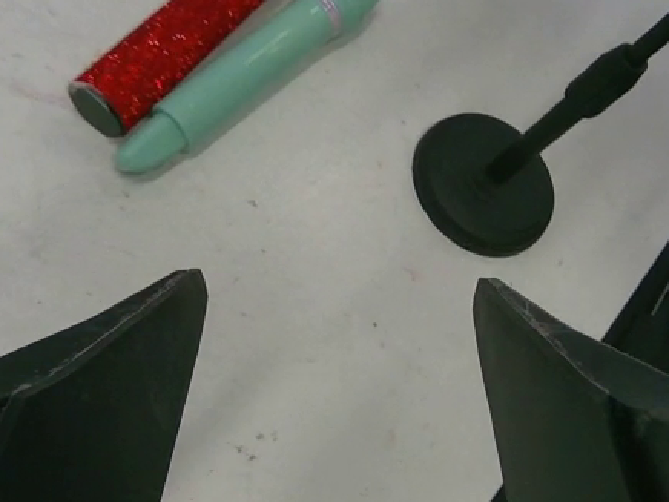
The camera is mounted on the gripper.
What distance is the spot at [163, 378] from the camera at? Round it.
13 cm
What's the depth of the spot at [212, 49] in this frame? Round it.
38 cm
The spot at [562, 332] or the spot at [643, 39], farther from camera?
the spot at [643, 39]
